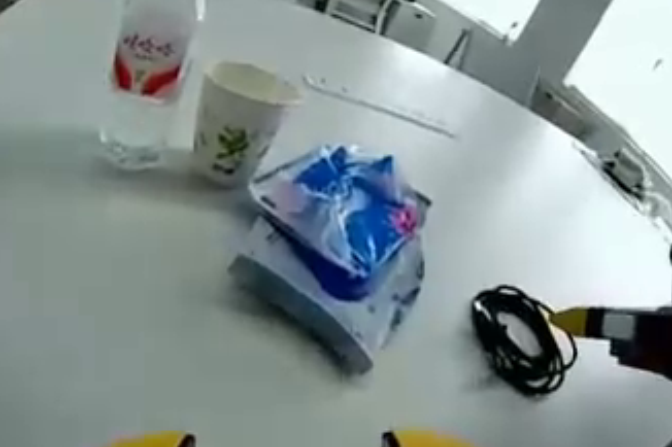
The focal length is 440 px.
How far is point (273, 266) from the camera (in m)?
0.27
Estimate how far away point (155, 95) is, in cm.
26.3
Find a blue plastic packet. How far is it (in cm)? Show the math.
Pixel: (365, 229)
Endpoints: (304, 155), (390, 263)
Size in the image = √((390 - 304)² + (263 - 155)²) = 138 px
Physical size ≈ 11.1 cm
Distance from the camera = focal length · physical size / size in the image = 440 · 11.1 / 138 = 35.4 cm
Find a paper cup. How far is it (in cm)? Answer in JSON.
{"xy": [246, 104], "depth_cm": 27.8}
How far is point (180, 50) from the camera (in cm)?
24.7
